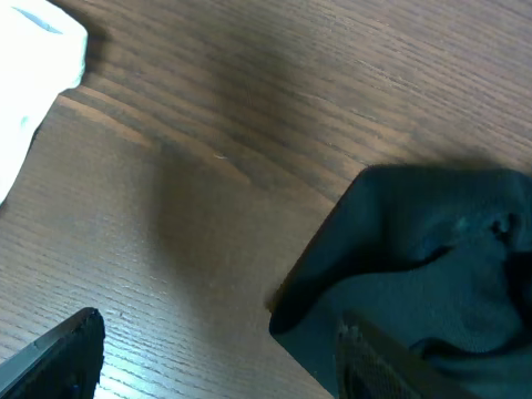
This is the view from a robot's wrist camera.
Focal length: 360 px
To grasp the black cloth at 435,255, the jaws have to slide right.
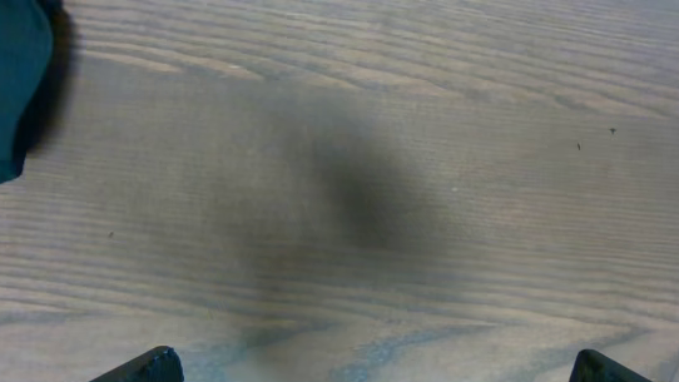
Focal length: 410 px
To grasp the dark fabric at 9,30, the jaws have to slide left.
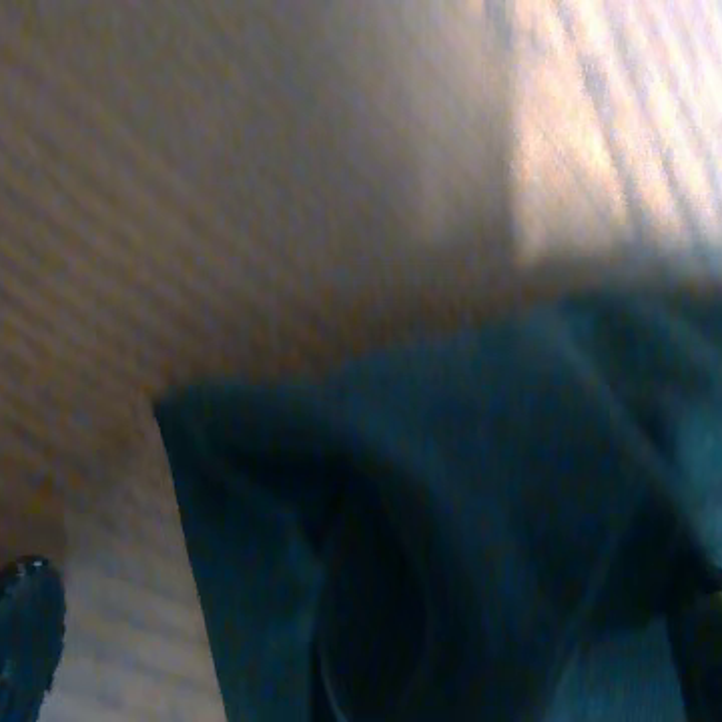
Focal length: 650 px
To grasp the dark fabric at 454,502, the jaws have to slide right.
